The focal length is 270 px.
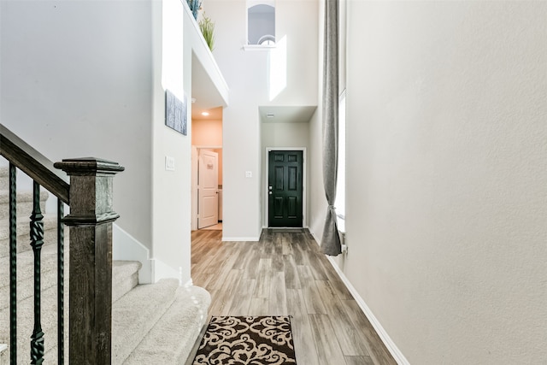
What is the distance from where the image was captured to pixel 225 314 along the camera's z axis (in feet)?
7.09

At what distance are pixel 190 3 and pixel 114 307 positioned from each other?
2.81 metres

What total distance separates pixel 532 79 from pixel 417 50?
0.76 m

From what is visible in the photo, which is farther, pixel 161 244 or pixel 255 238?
pixel 255 238

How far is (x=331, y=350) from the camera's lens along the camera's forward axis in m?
1.70

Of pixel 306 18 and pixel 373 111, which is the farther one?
pixel 306 18

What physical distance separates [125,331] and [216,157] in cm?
573

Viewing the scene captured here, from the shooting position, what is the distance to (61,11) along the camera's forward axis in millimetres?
2023

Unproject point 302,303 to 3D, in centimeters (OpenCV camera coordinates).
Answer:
(26, 107, 237)

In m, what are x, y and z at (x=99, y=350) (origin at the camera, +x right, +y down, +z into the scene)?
(-0.54, 0.52, 0.83)

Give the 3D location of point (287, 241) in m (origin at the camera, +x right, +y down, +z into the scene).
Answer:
(0.26, 1.08, 4.87)

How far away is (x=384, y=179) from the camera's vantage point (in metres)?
1.86

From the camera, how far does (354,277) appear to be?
8.25 ft

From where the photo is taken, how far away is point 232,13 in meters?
4.82

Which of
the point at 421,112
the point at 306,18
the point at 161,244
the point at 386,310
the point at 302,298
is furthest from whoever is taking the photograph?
the point at 306,18

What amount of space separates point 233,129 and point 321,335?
376 centimetres

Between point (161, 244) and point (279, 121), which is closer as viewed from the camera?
point (161, 244)

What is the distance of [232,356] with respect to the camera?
166cm

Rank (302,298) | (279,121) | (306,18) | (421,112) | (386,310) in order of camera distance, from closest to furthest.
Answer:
(421,112) < (386,310) < (302,298) < (306,18) < (279,121)

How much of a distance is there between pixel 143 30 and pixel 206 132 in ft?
13.5

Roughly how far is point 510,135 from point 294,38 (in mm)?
4686

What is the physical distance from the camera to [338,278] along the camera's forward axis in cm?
299

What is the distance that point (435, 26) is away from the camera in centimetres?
126
